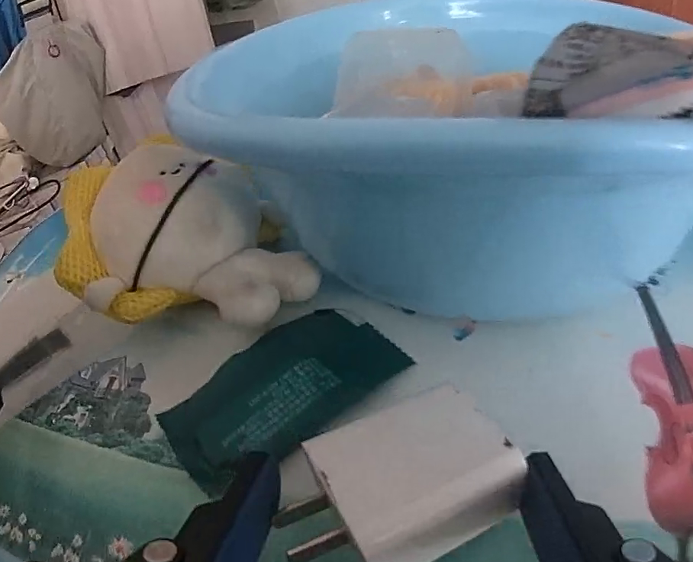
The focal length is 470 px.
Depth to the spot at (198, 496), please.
13.8 cm.
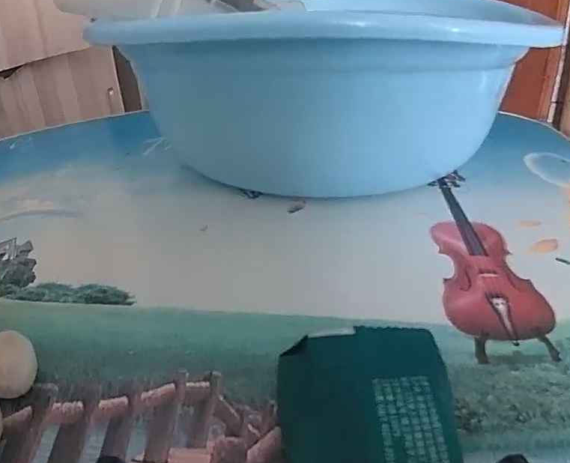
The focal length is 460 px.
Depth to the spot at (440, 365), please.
13.5 cm.
